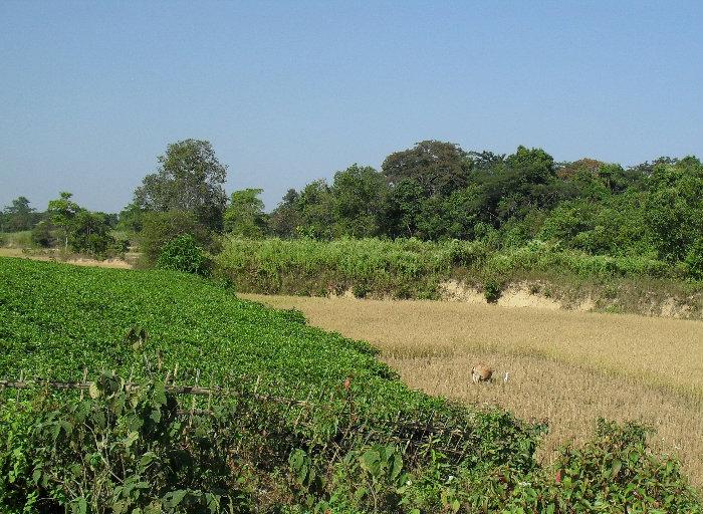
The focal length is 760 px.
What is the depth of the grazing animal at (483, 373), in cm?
1191.4
